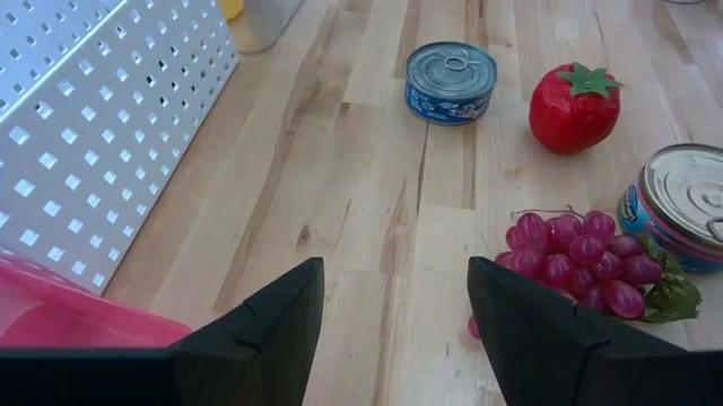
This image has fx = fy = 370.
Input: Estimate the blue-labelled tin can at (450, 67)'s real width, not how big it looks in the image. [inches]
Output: about 3.0 in
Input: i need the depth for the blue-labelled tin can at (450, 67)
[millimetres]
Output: about 331 mm
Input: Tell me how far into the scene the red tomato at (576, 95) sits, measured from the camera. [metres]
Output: about 0.271 m
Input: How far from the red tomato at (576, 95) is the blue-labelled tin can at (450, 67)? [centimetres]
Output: about 11.0 cm
